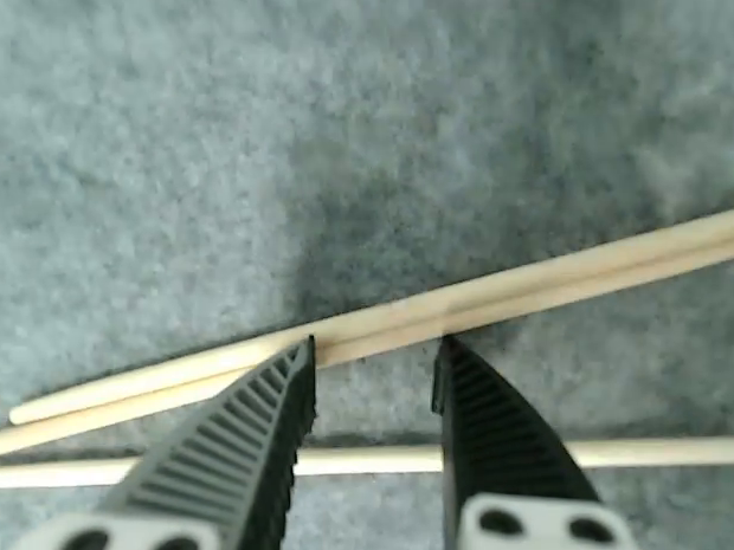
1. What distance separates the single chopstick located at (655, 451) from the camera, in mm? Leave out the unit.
139
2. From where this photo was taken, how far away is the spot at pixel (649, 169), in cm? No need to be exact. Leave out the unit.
12
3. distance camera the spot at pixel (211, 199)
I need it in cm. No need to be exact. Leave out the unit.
13
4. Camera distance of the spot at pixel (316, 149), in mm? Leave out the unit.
123
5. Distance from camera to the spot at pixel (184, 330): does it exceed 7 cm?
yes
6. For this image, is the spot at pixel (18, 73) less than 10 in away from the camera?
yes
